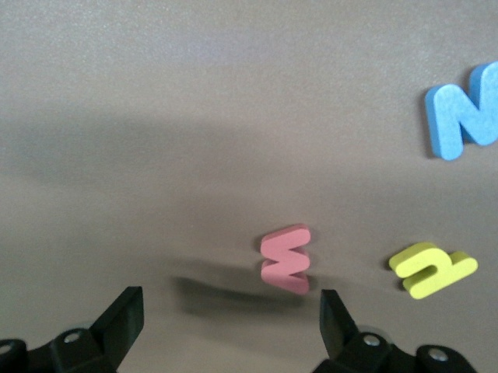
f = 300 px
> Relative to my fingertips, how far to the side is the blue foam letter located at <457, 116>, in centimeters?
9.7cm to the right, more or less.
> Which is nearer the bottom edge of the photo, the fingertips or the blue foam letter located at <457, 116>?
The fingertips are nearer the bottom of the photo than the blue foam letter located at <457, 116>.
